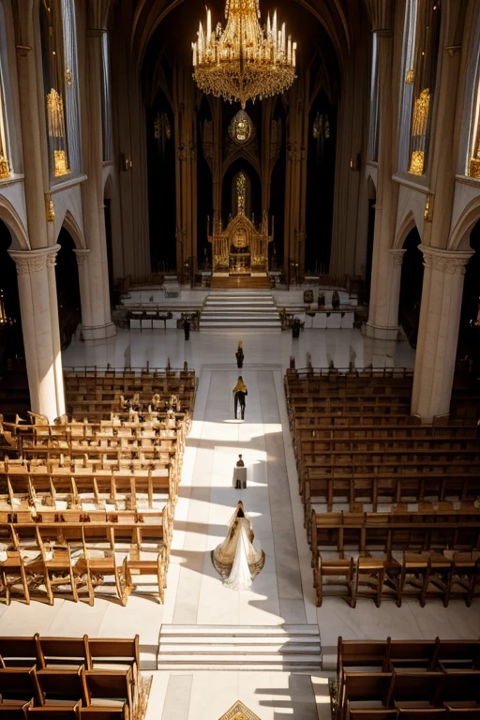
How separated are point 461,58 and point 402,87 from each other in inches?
305

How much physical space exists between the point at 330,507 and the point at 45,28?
15685 millimetres

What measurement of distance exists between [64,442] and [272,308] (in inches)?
669

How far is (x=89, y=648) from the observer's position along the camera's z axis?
27.8 ft

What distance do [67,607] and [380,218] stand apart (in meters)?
19.5

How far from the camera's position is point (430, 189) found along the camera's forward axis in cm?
1733

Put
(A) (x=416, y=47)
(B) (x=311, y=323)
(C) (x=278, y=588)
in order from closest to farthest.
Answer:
(C) (x=278, y=588)
(A) (x=416, y=47)
(B) (x=311, y=323)

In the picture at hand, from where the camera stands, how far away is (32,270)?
1703 cm

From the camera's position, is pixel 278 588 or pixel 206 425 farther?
pixel 206 425

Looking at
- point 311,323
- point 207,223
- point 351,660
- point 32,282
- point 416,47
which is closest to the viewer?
point 351,660

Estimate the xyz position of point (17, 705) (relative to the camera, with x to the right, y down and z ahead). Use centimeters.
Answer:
(-260, 403, 759)

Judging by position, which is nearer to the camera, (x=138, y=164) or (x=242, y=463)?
(x=242, y=463)

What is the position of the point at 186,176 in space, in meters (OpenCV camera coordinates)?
(-2.95, -10.03, 35.62)

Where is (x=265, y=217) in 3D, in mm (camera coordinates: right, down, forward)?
(1370, -7599, 34594)

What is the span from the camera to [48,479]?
44.0ft

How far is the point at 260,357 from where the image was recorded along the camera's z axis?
979 inches

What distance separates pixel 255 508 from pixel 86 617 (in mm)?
4503

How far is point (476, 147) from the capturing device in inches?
612

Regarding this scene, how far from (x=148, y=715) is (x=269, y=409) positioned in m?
11.5

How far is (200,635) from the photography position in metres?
10.0

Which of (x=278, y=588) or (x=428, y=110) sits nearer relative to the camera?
(x=278, y=588)

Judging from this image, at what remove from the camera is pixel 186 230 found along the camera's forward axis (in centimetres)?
3638

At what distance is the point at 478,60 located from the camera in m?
15.4
